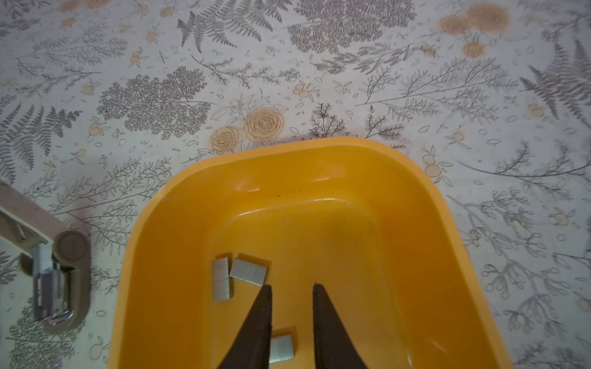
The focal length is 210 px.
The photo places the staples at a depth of 14.9 centimetres.
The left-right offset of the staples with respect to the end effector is 3.0 centimetres to the left.
